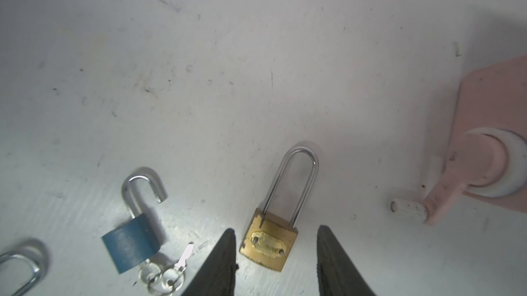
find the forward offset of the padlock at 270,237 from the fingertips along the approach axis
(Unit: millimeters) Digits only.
18
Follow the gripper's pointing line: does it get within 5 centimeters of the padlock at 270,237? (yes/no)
yes
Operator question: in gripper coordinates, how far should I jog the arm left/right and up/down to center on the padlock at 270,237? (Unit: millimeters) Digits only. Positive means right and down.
(1, 20)
